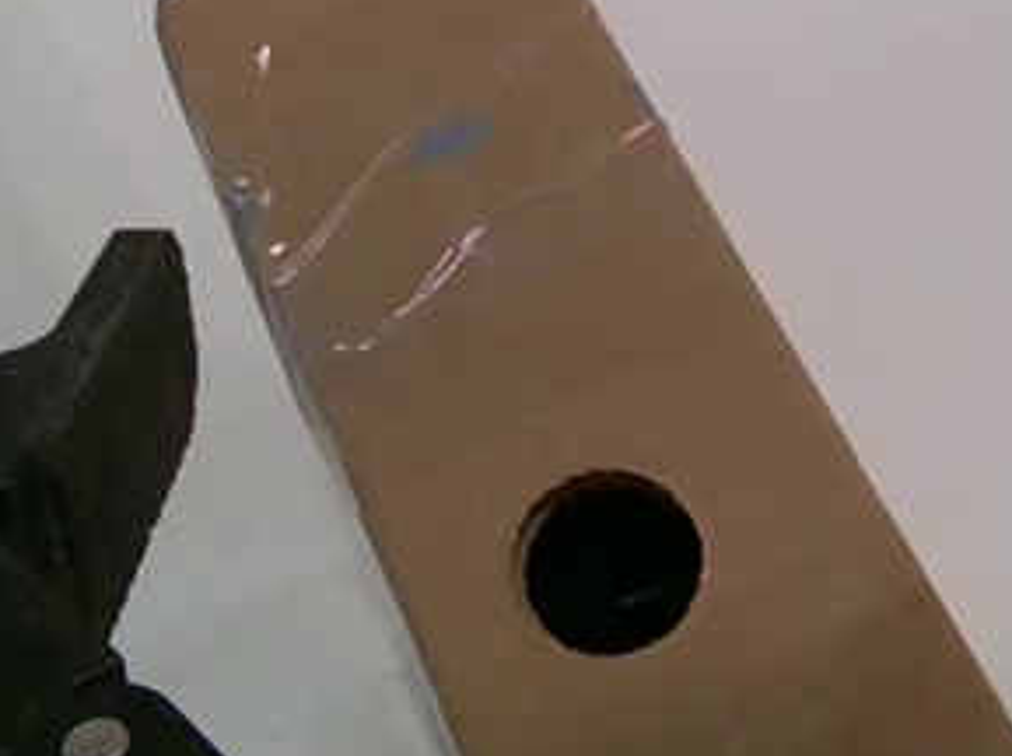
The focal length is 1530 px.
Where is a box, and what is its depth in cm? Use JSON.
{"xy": [562, 393], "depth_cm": 16.9}
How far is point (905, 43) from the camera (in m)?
0.48
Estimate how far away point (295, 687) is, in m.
0.39
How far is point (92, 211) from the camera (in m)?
0.45
